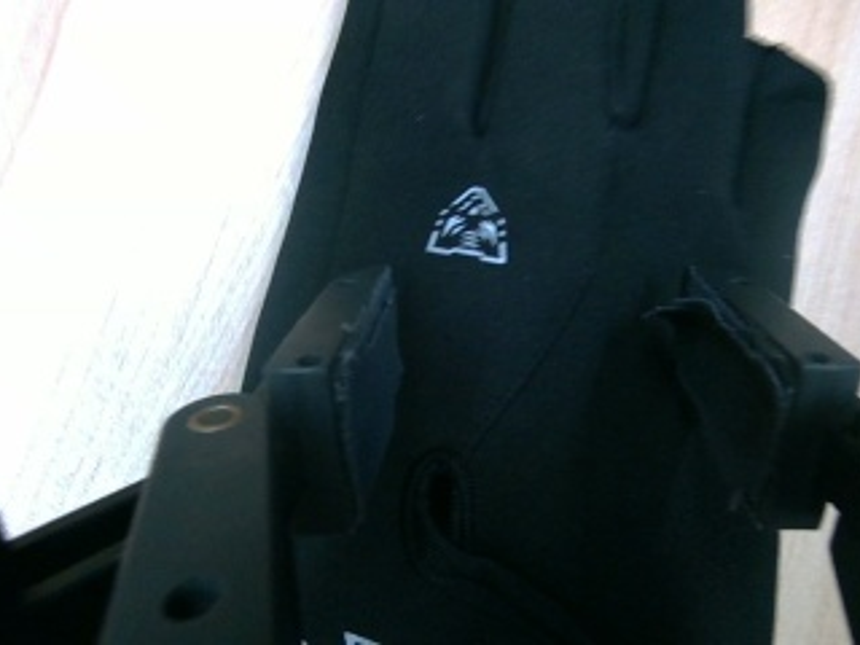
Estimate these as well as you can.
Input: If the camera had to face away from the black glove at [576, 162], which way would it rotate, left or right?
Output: left
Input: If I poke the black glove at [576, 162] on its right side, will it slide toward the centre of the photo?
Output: yes
